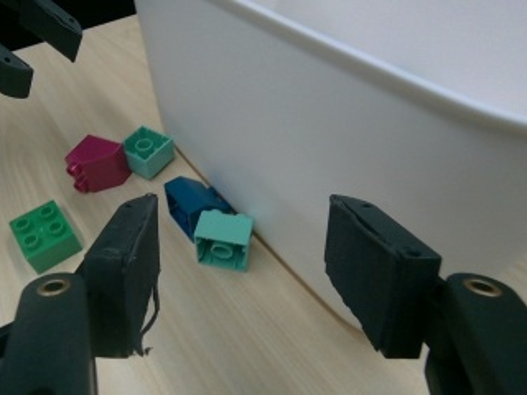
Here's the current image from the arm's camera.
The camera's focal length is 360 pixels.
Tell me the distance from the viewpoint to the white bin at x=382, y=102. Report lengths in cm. around 10.1 cm
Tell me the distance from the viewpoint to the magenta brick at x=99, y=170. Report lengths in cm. around 25.9 cm
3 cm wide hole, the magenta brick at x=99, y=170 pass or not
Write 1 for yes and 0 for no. 0
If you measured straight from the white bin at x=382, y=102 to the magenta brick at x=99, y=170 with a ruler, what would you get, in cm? around 20.5 cm
